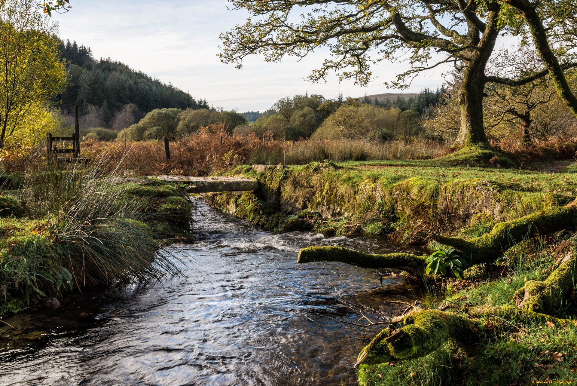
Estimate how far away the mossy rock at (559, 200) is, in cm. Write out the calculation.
Edges: (543, 199), (575, 198)
True span ≈ 39.5 cm
Apparent span = √((575 - 543)² + (199 - 198)²) = 32 px
Focal length ≈ 360 px
Depth = focal length × true span / apparent span = 360 × 39.5 / 32 = 444.4 cm
